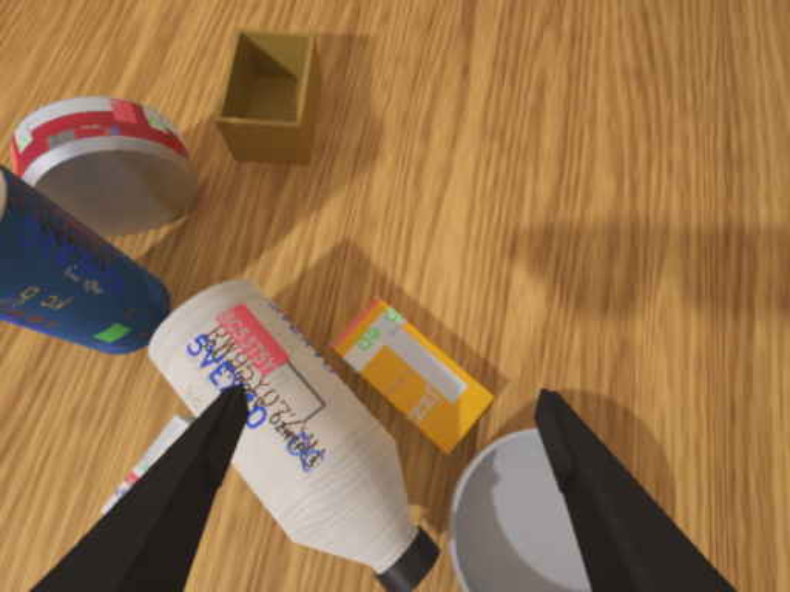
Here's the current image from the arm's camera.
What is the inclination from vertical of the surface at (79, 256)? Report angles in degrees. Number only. 0
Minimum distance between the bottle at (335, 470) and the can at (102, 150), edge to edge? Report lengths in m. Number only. 0.076
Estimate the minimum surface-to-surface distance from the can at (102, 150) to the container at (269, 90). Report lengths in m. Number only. 0.021
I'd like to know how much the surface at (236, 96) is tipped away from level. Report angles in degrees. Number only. 90
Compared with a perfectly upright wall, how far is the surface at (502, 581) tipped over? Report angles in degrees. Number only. 90
